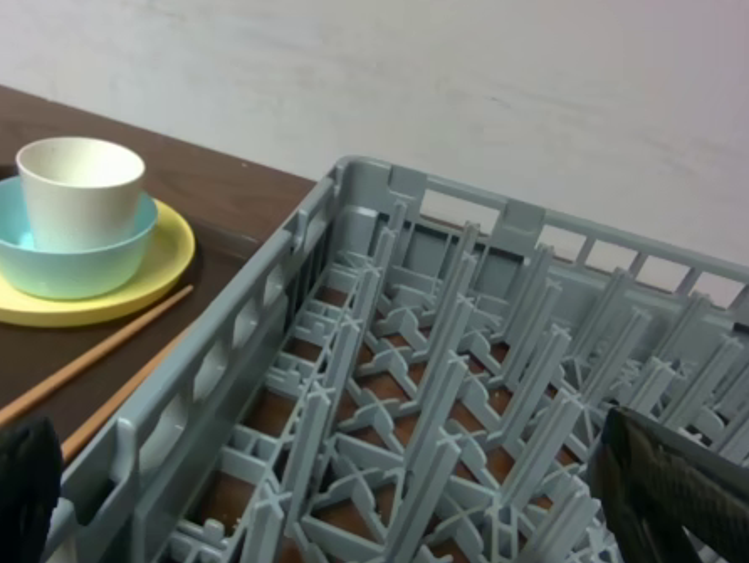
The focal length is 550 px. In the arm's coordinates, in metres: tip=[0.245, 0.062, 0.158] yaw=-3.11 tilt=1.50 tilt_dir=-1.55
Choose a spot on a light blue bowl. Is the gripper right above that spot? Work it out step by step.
Light blue bowl: pixel (74, 276)
Where the gripper would land: below the image
Error right in the image ≈ -0.139 m
Error up in the image ≈ 0.232 m
Image right, in the arm's axes = (cos(yaw), sin(yaw)) = (cos(-3.11), sin(-3.11)) = (-1.000, -0.032)
Image up, in the arm's axes = (-sin(yaw), cos(yaw)) = (0.032, -1.000)
Move = error right * image right + error up * image up = -0.139 * (-1.000, -0.032) + 0.232 * (0.032, -1.000) = (0.146, -0.228) m
Target = tip + move = (0.245, 0.062) + (0.146, -0.228) = (0.391, -0.166) m
Distance to move = sqrt(0.146^2 + (-0.228)^2) = 0.271 m
Lined up (within 0.02 m)? 0.271 >= 0.02, so no
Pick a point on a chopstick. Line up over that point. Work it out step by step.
Chopstick: pixel (29, 399)
Where the gripper would land: below the image
Error right in the image ≈ -0.132 m
Error up in the image ≈ 0.151 m
Image right, in the arm's axes = (cos(yaw), sin(yaw)) = (cos(-3.11), sin(-3.11)) = (-1.000, -0.032)
Image up, in the arm's axes = (-sin(yaw), cos(yaw)) = (0.032, -1.000)
Move = error right * image right + error up * image up = -0.132 * (-1.000, -0.032) + 0.151 * (0.032, -1.000) = (0.137, -0.147) m
Target = tip + move = (0.245, 0.062) + (0.137, -0.147) = (0.382, -0.085) m
Distance to move = sqrt(0.137^2 + (-0.147)^2) = 0.201 m
Already lined up (within 0.02 m)? 0.201 >= 0.02, so no
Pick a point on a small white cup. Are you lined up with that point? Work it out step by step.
Small white cup: pixel (81, 172)
Where the gripper would land: below the image
Error right in the image ≈ -0.152 m
Error up in the image ≈ 0.285 m
Image right, in the arm's axes = (cos(yaw), sin(yaw)) = (cos(-3.11), sin(-3.11)) = (-1.000, -0.032)
Image up, in the arm's axes = (-sin(yaw), cos(yaw)) = (0.032, -1.000)
Move = error right * image right + error up * image up = -0.152 * (-1.000, -0.032) + 0.285 * (0.032, -1.000) = (0.161, -0.280) m
Target = tip + move = (0.245, 0.062) + (0.161, -0.280) = (0.406, -0.218) m
Distance to move = sqrt(0.161^2 + (-0.280)^2) = 0.323 m
Lined up (within 0.02 m)? 0.323 >= 0.02, so no
